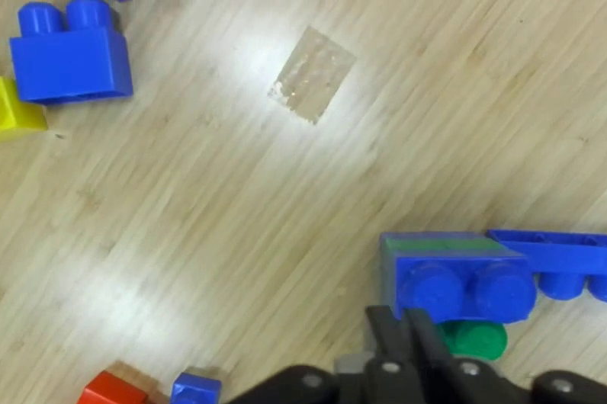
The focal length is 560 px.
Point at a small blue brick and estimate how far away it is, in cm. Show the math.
Location: (71, 62)
Edges: (12, 57), (126, 44)
Size in the image = √((126 − 12)² + (57 − 44)²) = 115 px
Actual size ≈ 6.9 cm
Distance from the camera = focal length × actual size / size in the image = 560 × 6.9 / 115 = 33.6 cm
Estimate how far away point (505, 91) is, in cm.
35.6
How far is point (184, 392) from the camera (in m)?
0.388
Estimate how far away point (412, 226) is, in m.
0.377
